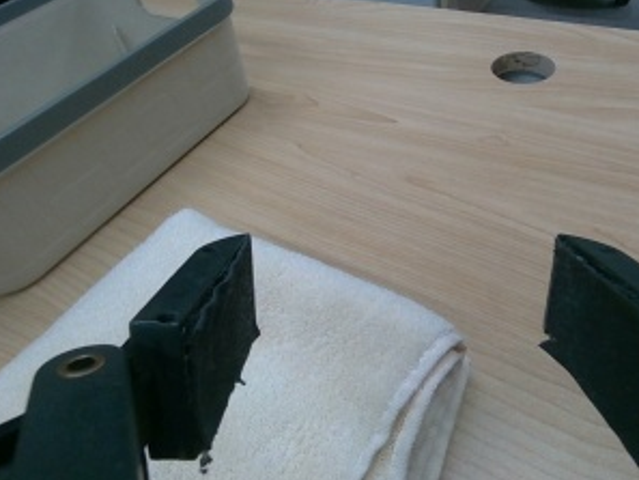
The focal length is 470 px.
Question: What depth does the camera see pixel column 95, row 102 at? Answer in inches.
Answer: 11.2 in

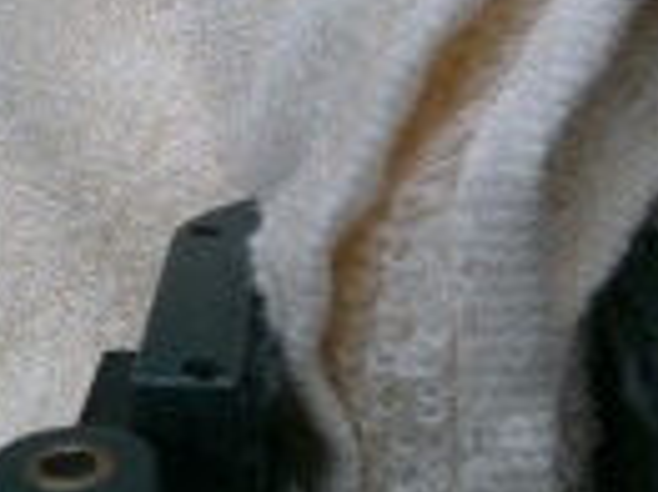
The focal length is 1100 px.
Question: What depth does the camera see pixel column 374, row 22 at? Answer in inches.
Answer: 3.2 in

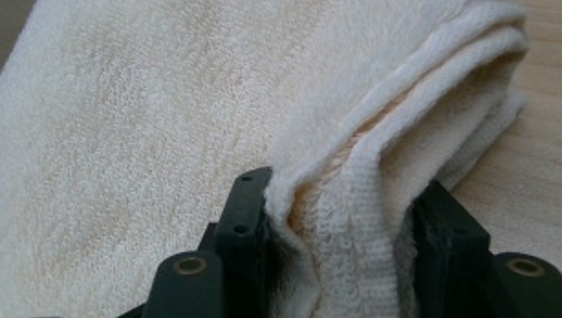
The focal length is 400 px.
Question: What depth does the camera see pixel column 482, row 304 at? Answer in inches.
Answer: 2.6 in

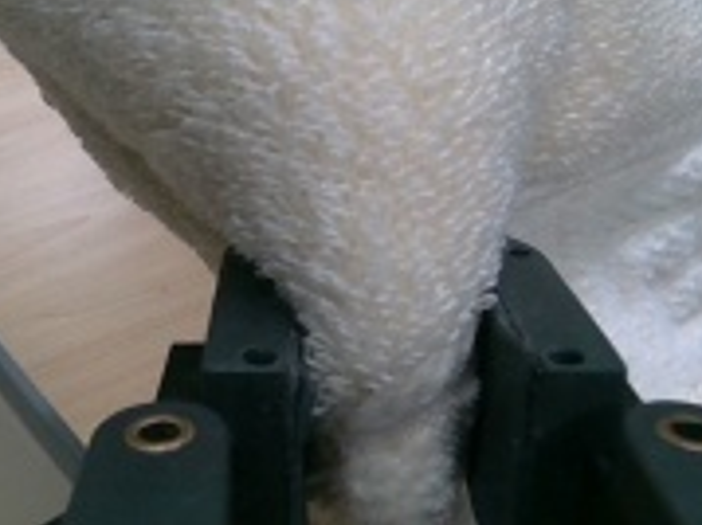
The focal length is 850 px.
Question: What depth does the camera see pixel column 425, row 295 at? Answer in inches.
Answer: 3.4 in

